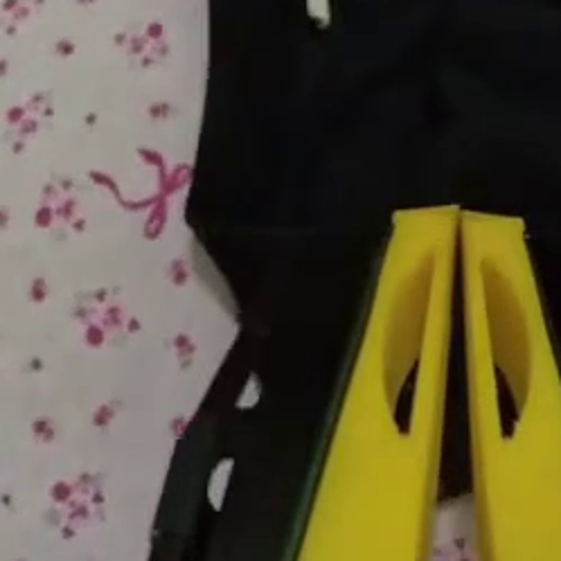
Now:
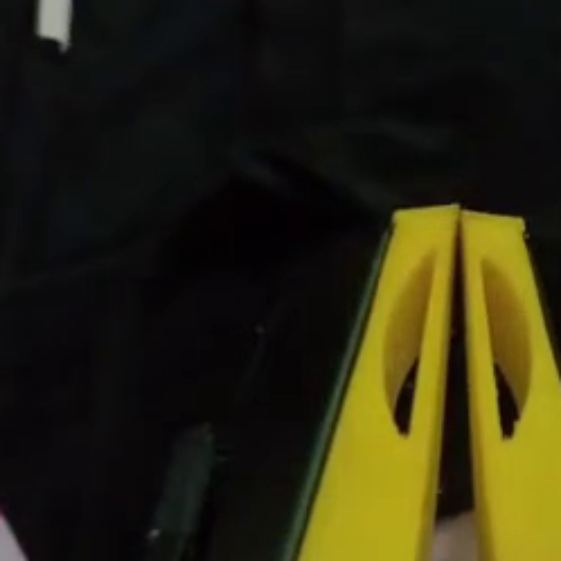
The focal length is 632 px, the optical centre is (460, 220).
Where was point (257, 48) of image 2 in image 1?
[498, 33]
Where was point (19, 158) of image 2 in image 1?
[293, 121]
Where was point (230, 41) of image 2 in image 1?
[474, 26]
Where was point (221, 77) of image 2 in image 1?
[469, 58]
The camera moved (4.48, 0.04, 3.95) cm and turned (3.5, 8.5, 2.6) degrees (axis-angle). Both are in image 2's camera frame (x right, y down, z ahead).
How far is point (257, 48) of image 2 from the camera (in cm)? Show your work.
Same point in image 1: (498, 33)
Lens distortion: too large to triangulate
Estimated depth ~ 20.5 cm
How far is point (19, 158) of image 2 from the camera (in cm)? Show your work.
Same point in image 1: (293, 121)
Lens distortion: too large to triangulate
Estimated depth ~ 16.6 cm
